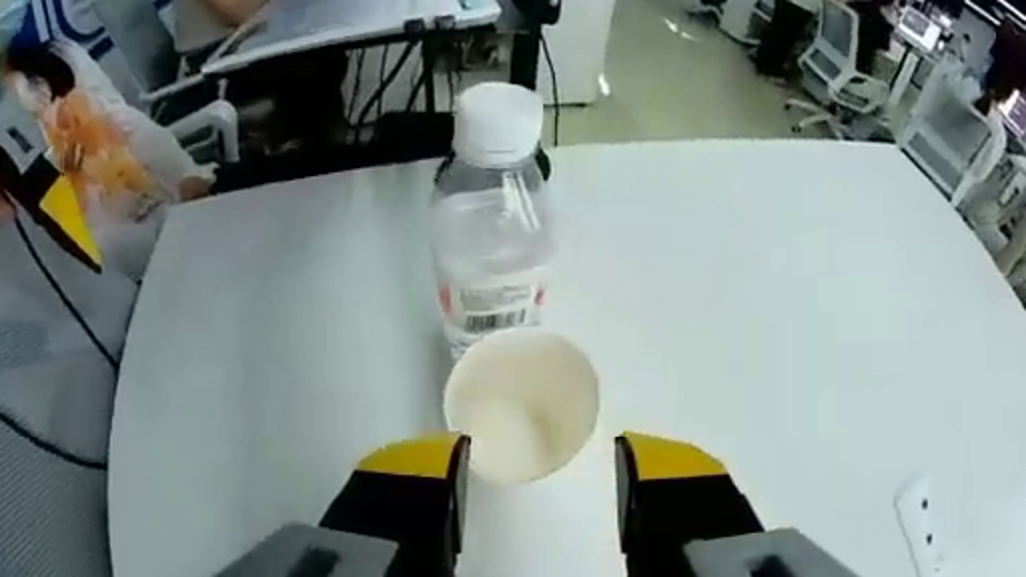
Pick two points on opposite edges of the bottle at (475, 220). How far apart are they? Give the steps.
Physical size ≈ 4.9 cm
Edges: (433, 224), (547, 215)
Apparent size = √((547 - 433)² + (224 - 215)²) = 114 px
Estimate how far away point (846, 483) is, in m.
0.205
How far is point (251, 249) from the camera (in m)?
0.307
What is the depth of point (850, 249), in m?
0.380
